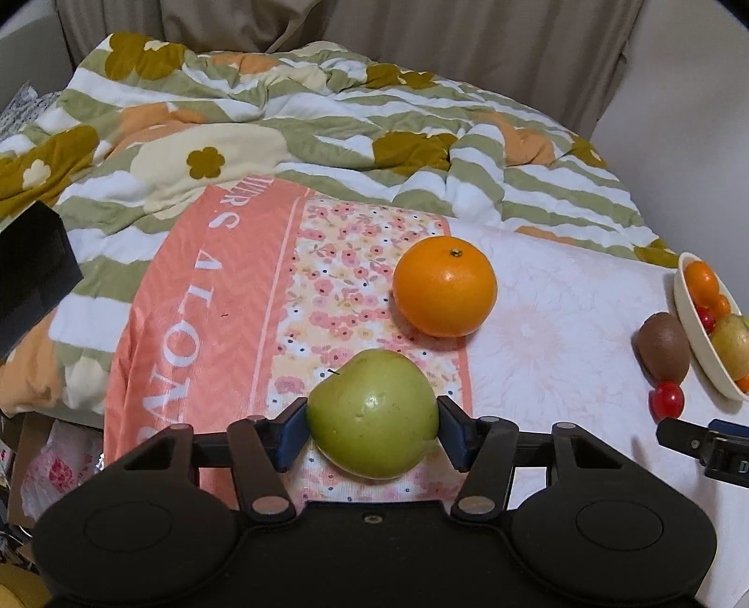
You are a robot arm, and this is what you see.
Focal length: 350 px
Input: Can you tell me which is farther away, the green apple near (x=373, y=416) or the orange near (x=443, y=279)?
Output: The orange
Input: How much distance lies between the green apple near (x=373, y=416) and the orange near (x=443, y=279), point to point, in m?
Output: Around 0.083 m
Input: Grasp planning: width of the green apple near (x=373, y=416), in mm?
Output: Around 50 mm
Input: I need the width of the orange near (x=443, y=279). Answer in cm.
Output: Around 5.6 cm
